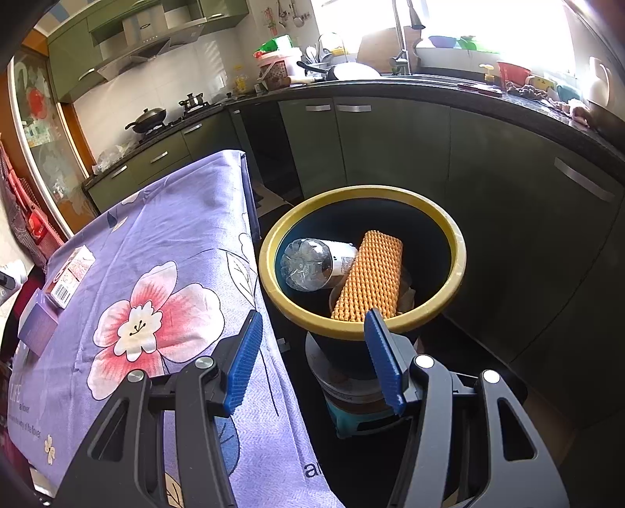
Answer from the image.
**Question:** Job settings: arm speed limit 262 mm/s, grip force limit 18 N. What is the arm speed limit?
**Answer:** The arm speed limit is 262 mm/s.

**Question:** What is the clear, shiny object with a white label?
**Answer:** A plastic bottle

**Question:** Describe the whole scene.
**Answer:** A gripper with blue-tipped fingers is in a kitchen with dark green cabinets and a dark countertop. A table with a purple floral cloth stands on the left, and a round container with a yellowish rim holds a few items in the middle. A stove with pots, a range hood and a sink area are in the background.

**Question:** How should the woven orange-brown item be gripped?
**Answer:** Gently, by its narrow sides

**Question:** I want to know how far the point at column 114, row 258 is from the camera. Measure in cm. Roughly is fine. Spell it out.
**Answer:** Twenty-eight centimetres.

